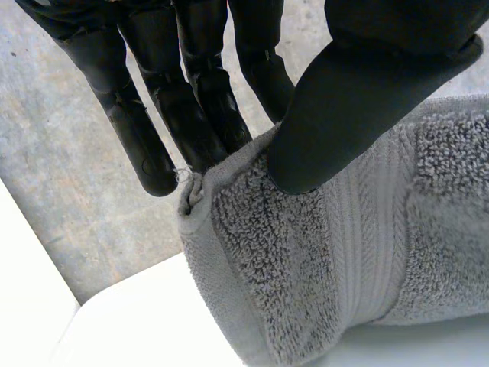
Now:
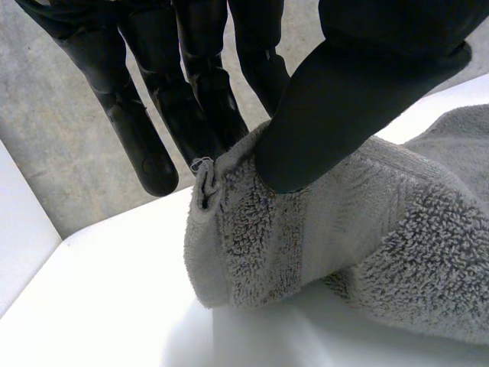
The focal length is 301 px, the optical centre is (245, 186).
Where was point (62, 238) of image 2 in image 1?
[80, 304]
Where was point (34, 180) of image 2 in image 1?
[52, 246]
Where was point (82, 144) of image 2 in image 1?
[99, 206]
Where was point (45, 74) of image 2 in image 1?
[62, 143]
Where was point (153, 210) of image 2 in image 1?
[171, 266]
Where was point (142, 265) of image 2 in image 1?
[169, 339]
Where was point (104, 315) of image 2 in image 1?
out of view
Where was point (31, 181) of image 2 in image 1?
[49, 247]
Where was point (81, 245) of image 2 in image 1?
[101, 313]
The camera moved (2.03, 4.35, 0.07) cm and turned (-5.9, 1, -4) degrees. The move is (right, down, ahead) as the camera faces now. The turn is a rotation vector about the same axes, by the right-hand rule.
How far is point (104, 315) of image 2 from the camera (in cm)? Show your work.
In image 1: out of view, so can't triangulate
Depth ≈ 32.0 cm
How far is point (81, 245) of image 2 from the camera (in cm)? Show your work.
In image 1: (101, 313)
Lens distortion: small
Corrected for the turn = (101, 313) rotated by (5.9, -1, 4) degrees = (92, 269)
Parallax in y = 269 − 245 = 24 px
Pixels from centre = 269 − 186 = 83 px
Depth = (focal length × move down − pixels from centre × move ahead) / parallax = (301 × 4.35 − 83 × 0.07) / 24 = (1309.35 − 5.81) / 24 = 1303.54 / 24 = 54.3 cm
